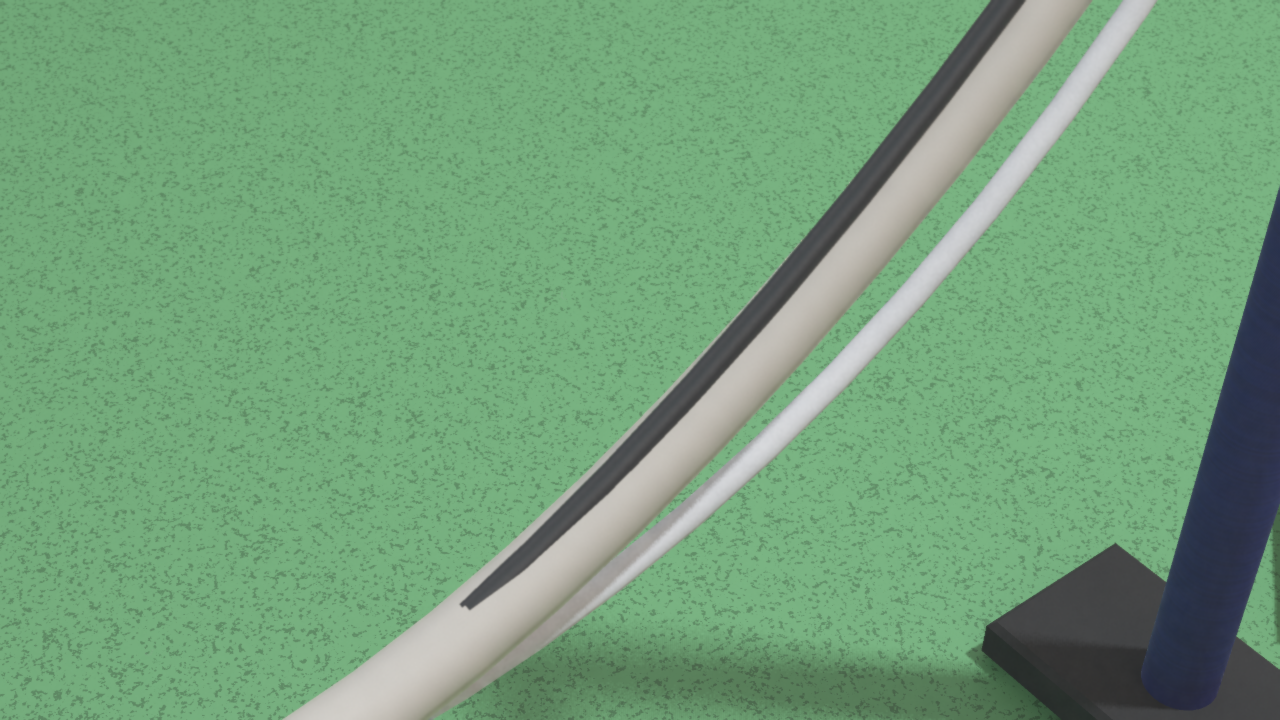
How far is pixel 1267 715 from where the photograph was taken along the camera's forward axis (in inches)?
21.41

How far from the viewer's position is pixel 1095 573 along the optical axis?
583mm

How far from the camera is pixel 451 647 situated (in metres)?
0.32

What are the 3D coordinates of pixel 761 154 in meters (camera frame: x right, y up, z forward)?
(0.048, 0.081, 0.770)

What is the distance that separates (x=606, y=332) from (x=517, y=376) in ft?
0.13

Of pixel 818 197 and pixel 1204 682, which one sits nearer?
pixel 1204 682

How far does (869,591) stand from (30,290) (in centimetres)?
31.8

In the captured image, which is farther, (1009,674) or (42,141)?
(42,141)

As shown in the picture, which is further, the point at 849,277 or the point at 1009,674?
the point at 1009,674

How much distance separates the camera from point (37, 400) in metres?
0.65

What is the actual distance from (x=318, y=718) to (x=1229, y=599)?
28.9cm

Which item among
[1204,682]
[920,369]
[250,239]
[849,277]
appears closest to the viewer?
[849,277]

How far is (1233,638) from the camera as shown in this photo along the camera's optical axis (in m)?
0.53

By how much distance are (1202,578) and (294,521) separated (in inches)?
10.81

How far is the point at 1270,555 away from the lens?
611 mm

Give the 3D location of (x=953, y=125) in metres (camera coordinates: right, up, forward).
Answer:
(0.052, 0.039, 0.327)

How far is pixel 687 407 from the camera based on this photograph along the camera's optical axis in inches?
12.84

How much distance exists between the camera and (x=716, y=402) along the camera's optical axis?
0.33 metres

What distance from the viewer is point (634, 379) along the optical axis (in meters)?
0.67

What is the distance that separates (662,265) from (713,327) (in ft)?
0.13

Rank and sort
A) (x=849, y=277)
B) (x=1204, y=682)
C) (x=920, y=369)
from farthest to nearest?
1. (x=920, y=369)
2. (x=1204, y=682)
3. (x=849, y=277)

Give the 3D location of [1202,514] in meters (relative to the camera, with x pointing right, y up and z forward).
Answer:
(0.144, -0.040, 0.502)

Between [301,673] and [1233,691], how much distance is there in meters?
0.27
